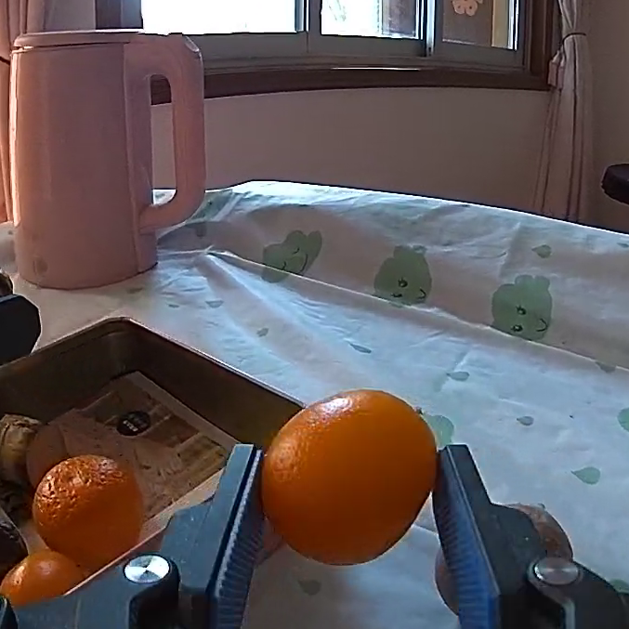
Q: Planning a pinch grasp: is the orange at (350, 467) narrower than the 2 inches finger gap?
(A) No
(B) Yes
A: (B)
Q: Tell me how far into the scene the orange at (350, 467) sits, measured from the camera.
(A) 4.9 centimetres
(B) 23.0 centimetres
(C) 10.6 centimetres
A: (C)
